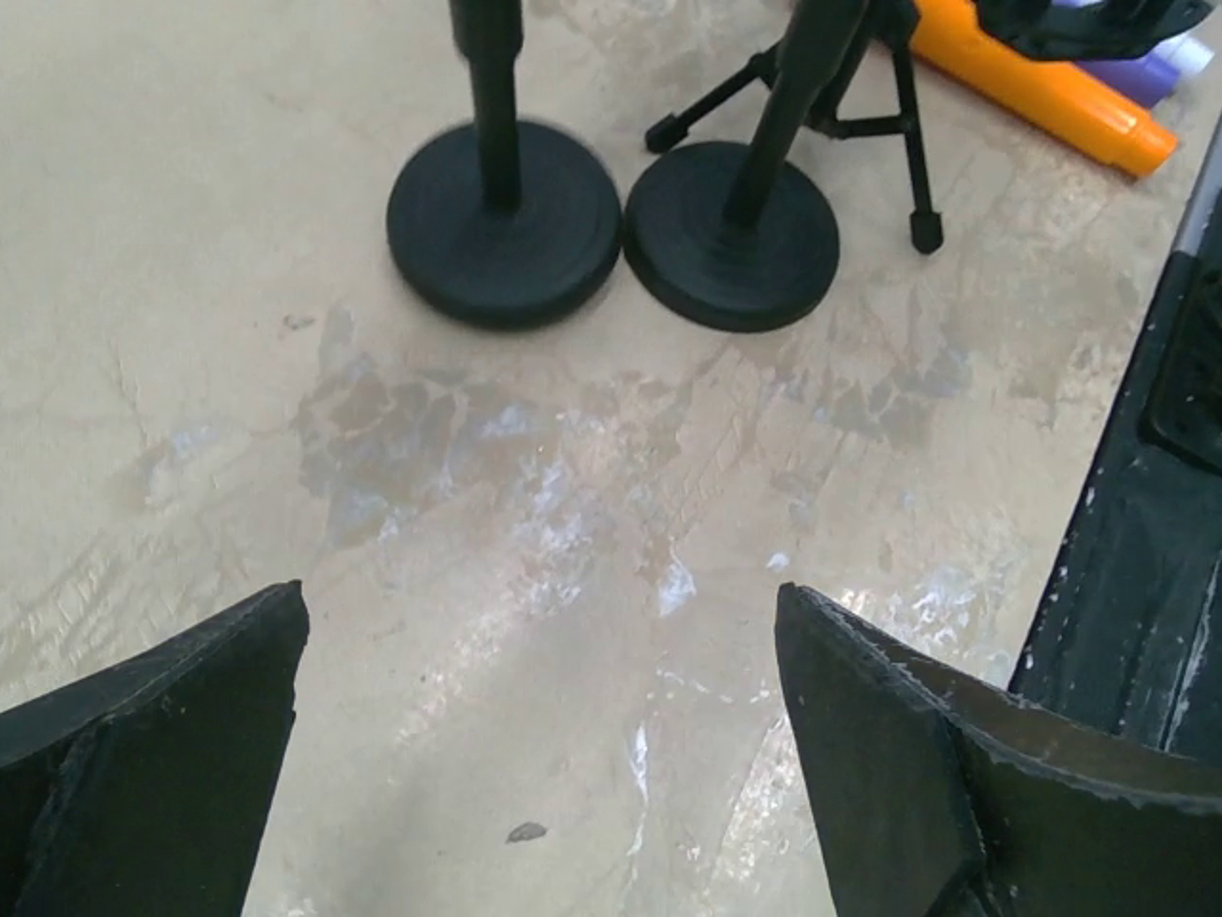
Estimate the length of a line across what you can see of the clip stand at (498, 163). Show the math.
Real size ≈ 9.4 cm
Edge pixels: (431, 143), (619, 201)
Size in pixels = √((619 − 431)² + (201 − 143)²) = 197 px
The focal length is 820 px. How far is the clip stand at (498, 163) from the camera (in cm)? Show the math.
Distance = focal length × real size / size in pixels = 820 × 9.4 / 197 = 39.1 cm
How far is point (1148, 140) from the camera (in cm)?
45.0
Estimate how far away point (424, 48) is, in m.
0.45
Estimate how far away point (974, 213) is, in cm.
44.5
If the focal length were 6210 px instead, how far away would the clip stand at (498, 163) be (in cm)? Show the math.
Distance = focal length × real size / size in pixels = 6210 × 9.4 / 197 = 296.3 cm
